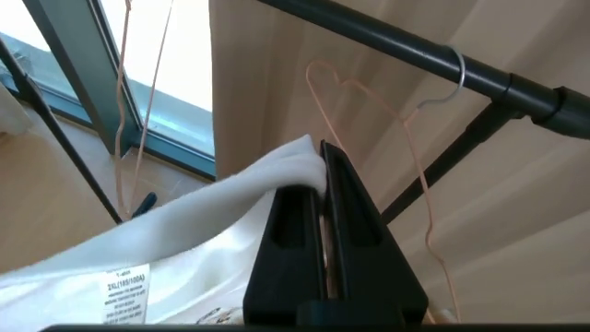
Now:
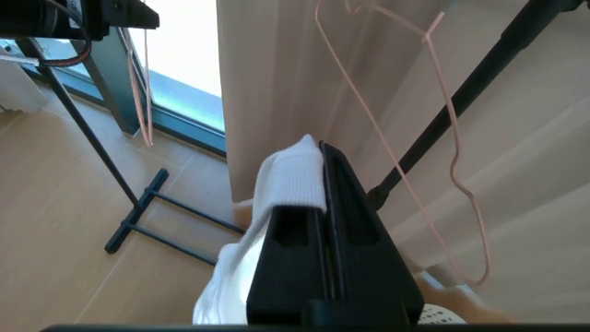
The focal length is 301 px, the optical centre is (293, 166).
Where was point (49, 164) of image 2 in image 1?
[33, 188]
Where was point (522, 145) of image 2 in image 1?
[492, 189]
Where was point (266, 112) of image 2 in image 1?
[257, 146]
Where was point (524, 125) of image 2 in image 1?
[493, 173]
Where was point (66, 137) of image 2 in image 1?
[52, 160]
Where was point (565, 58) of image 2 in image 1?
[525, 121]
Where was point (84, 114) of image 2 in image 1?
[70, 137]
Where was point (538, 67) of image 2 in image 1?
[504, 127]
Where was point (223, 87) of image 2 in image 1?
[216, 124]
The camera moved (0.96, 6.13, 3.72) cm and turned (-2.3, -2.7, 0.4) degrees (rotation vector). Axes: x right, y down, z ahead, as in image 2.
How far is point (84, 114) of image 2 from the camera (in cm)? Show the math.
Match in image 1: (70, 137)
Lens distortion: small
Corrected for the turn = (70, 137) rotated by (2.3, 2.7, -0.4) degrees = (90, 127)
Disparity in y = 127 - 114 = 13 px
Pixels from centre = 127 - 166 = -39 px
Depth = (focal length * move down - pixels from centre * move ahead) / disparity = (301 * 6.13 - (-39) * 3.72) / 13 = (1845.13 - (-145.08)) / 13 = 1990.21 / 13 = 153.1 cm
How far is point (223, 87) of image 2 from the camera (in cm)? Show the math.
Match in image 1: (216, 124)
Lens distortion: small
Corrected for the turn = (216, 124) rotated by (2.3, 2.7, -0.4) degrees = (230, 113)
Disparity in y = 113 - 87 = 26 px
Pixels from centre = 113 - 166 = -53 px
Depth = (focal length * move down - pixels from centre * move ahead) / disparity = (301 * 6.13 - (-53) * 3.72) / 26 = (1845.13 - (-197.16)) / 26 = 2042.29 / 26 = 78.5 cm
